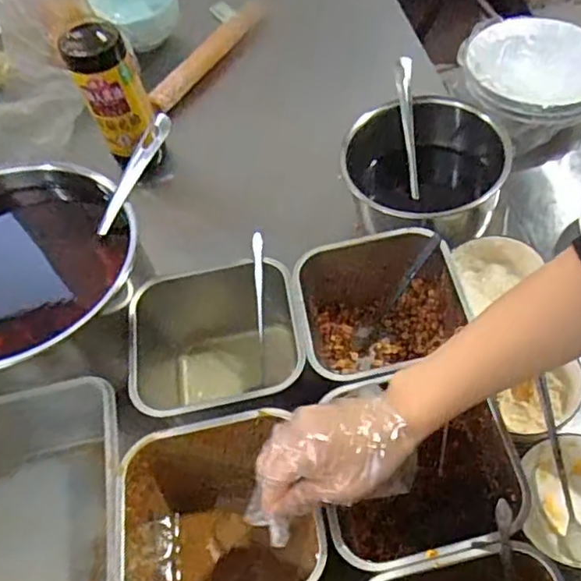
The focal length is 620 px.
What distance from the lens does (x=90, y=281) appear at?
734 mm

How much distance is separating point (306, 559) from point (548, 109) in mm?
608

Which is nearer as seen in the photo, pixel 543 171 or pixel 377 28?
pixel 543 171

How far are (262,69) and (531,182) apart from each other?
51.2cm

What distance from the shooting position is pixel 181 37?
111.4cm

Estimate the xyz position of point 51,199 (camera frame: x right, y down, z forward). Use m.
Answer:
(-0.248, -0.095, 0.715)

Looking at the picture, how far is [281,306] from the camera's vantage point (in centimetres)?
71.4

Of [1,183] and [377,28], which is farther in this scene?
[377,28]

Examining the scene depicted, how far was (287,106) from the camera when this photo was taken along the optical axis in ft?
3.554

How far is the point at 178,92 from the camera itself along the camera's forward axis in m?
0.998

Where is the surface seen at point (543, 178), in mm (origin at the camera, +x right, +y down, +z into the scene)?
(339, -149, 801)

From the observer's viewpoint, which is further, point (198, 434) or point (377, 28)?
point (377, 28)

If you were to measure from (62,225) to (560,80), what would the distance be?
634 millimetres

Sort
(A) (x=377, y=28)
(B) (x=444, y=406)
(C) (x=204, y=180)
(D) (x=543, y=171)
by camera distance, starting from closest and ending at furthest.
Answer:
(B) (x=444, y=406) < (D) (x=543, y=171) < (C) (x=204, y=180) < (A) (x=377, y=28)

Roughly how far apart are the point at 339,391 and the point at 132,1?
847 mm

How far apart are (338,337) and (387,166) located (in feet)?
0.847

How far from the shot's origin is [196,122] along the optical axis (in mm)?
1011

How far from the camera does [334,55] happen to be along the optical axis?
1.085m

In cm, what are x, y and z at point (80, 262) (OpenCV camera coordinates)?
(-22.5, -2.9, 73.1)

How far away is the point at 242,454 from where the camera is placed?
0.577m

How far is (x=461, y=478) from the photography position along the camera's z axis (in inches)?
22.41

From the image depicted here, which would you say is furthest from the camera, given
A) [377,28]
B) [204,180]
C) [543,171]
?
[377,28]
